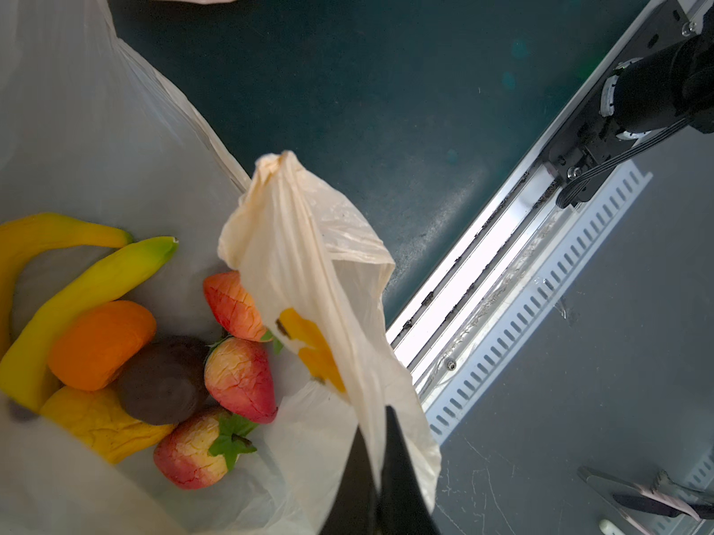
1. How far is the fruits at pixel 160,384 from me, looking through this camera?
20.1 cm, roughly.
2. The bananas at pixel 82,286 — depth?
I'd say 21.0 cm.
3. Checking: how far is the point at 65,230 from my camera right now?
That's 22.2 cm.
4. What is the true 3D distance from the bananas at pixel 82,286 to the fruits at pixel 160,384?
Somewhere around 8.1 cm.
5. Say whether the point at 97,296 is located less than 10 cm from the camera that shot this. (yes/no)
No.
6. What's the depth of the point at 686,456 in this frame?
Approximately 37.5 cm.
